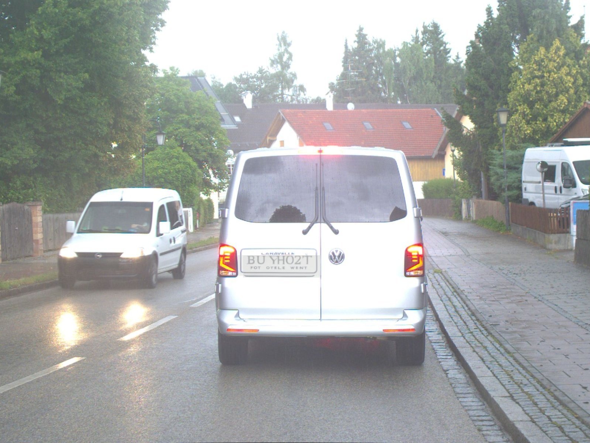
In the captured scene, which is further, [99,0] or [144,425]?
[99,0]

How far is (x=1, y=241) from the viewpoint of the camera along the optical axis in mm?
29308

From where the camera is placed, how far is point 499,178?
169 ft

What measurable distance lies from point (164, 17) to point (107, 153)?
727 cm

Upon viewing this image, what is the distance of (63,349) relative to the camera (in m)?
12.8

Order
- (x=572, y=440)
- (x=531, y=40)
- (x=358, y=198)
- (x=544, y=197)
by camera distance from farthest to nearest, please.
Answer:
1. (x=531, y=40)
2. (x=544, y=197)
3. (x=358, y=198)
4. (x=572, y=440)

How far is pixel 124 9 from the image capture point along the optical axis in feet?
107

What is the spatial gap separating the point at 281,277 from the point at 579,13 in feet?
126

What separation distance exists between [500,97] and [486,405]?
4081cm

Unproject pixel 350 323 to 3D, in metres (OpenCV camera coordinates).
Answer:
(0.46, 0.84, 10.50)

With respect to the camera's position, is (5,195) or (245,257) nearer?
(245,257)

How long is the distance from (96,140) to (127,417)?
2598 cm

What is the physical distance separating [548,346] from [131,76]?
25.8 m

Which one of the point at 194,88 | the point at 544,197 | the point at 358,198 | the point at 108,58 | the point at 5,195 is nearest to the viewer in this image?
the point at 358,198

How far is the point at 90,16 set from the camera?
32564 millimetres

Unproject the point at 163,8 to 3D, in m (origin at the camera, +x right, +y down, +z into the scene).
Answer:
(-4.50, -7.23, 43.21)

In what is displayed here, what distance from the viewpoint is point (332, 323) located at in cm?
1048

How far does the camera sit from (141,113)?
39.4 metres

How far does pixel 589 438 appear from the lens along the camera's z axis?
24.7 ft

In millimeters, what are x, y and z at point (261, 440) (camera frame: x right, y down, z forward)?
(-213, 1382, 8053)

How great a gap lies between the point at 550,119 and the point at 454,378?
35835mm

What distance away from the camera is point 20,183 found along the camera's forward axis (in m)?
32.7
